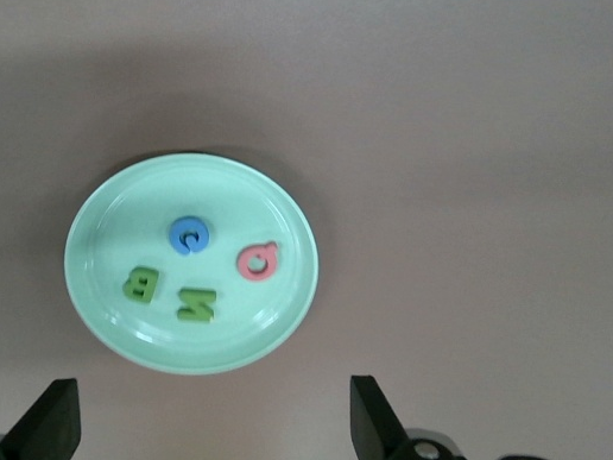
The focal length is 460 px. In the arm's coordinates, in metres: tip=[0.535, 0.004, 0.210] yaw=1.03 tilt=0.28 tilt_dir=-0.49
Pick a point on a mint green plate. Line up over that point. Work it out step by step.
Mint green plate: at (119, 230)
Where the gripper would land: (223, 188)
Offset right in the image ≈ -0.084 m
Offset up in the image ≈ -0.033 m
Image right, in the arm's axes = (cos(yaw), sin(yaw)) = (cos(1.03), sin(1.03)) = (0.515, 0.857)
Image up, in the arm's axes = (-sin(yaw), cos(yaw)) = (-0.857, 0.515)
Move = offset right × image right + offset up × image up = -0.084 × (0.515, 0.857) + (-0.033) × (-0.857, 0.515) = (-0.015, -0.089) m
Target = tip + move = (0.535, 0.004) + (-0.015, -0.089) = (0.520, -0.085) m
Length of the move = √((-0.015)² + (-0.089)²) = 0.090 m
Lined up before moving (within 0.02 m)? 0.090 ≥ 0.02, so no
